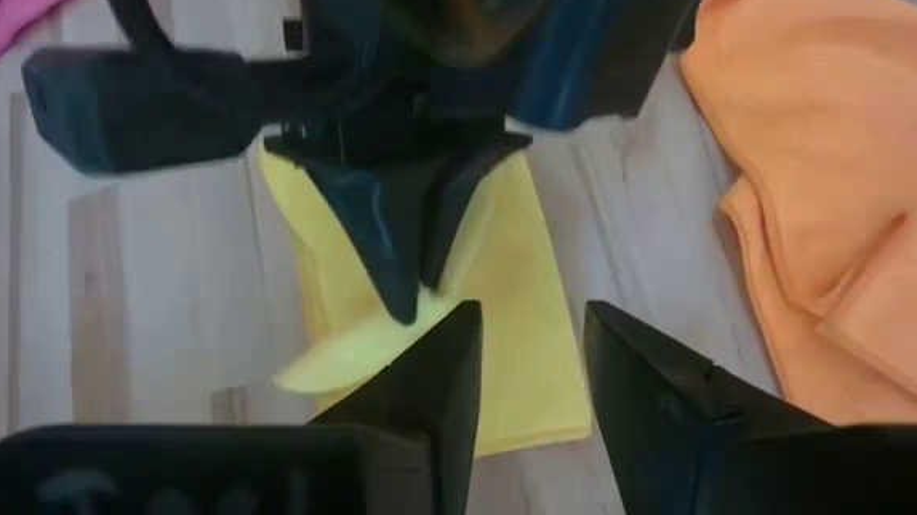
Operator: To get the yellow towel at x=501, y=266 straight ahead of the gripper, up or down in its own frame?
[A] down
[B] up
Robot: A
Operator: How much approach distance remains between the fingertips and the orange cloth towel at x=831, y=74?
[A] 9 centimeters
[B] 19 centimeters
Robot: B
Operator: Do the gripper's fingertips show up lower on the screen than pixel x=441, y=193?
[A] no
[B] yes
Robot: B
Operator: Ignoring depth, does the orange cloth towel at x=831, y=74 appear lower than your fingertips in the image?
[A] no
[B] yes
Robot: A
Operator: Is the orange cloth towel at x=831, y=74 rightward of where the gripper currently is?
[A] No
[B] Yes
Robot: B
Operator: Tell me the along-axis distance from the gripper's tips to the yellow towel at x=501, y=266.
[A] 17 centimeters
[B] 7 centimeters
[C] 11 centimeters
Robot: A
